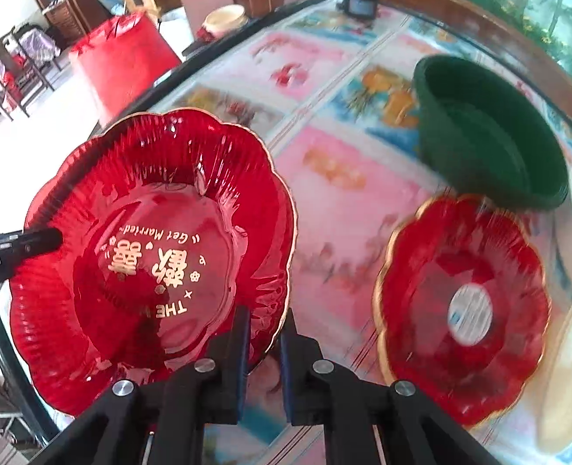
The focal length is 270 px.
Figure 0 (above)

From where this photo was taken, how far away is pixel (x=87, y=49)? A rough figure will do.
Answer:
Around 0.41 m
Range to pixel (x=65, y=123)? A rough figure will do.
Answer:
Around 1.36 m
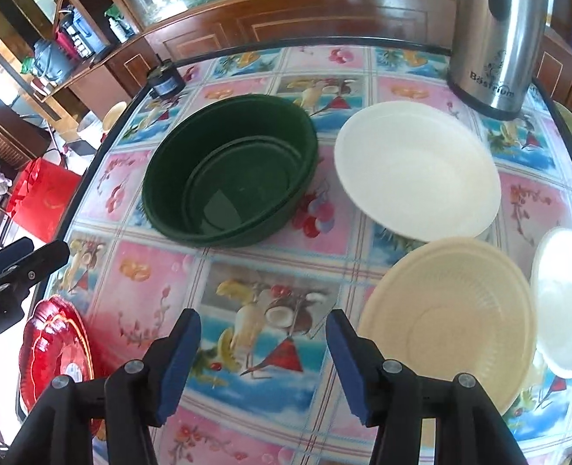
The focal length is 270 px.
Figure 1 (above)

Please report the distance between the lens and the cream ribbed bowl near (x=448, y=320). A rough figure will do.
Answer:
Around 0.19 m
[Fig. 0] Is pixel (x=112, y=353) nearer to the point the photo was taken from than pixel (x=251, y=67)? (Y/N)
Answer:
Y
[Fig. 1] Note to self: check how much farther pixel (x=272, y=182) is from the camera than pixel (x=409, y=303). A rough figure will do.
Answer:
Around 0.09 m
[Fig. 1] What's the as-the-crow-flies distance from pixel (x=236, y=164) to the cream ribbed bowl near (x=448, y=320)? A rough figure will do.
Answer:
Around 0.27 m
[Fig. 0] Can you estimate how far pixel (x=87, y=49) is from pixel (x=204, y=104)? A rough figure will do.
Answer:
Around 0.54 m
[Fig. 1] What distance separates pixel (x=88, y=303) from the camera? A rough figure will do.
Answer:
Around 0.27 m
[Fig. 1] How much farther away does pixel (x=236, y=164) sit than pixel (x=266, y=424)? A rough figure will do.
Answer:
Around 0.12 m
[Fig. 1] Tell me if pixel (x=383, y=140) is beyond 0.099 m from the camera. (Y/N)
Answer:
Y
